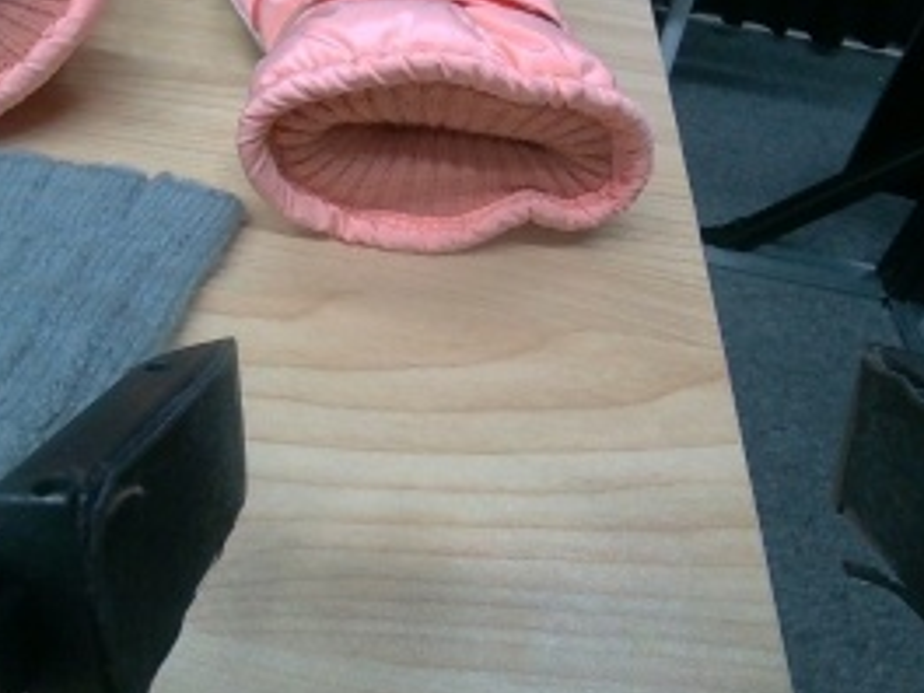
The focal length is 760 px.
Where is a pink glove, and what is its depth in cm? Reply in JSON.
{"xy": [442, 127], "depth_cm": 19.0}
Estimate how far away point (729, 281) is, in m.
1.242
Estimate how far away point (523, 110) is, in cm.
17.5
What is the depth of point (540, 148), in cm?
19.1
